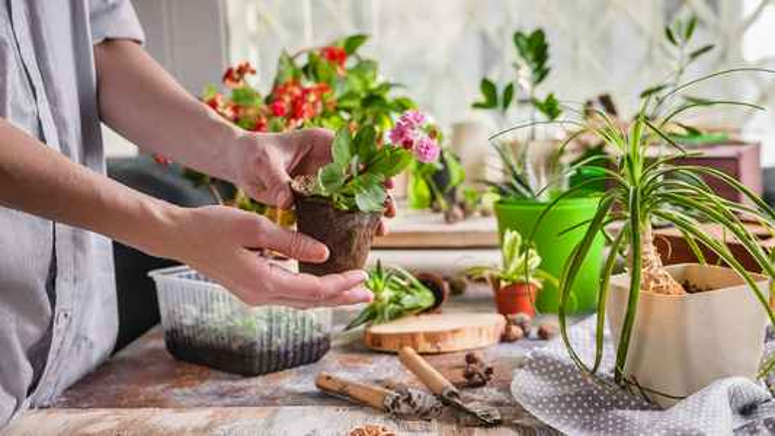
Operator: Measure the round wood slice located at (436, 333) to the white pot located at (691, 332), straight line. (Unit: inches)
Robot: Best guess: 11.7 in.
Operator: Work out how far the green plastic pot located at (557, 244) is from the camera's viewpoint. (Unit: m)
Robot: It's 1.003 m away.
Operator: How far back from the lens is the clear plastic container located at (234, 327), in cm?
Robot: The clear plastic container located at (234, 327) sits about 82.2 cm away.
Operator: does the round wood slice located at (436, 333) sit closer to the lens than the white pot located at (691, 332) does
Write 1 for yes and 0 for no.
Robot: 0
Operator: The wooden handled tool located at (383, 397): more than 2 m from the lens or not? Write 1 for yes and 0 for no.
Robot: 0
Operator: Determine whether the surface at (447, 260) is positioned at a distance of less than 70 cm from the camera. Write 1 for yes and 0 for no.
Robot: 0
